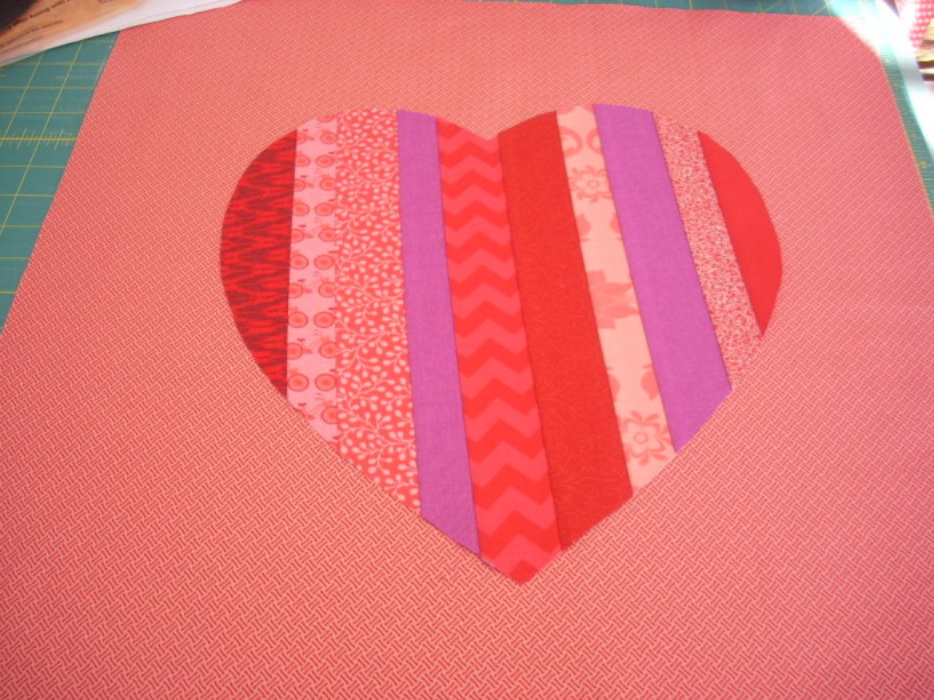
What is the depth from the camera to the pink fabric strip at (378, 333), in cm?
56.5
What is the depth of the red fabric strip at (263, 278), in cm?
58.0
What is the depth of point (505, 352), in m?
0.55
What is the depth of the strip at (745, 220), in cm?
58.3
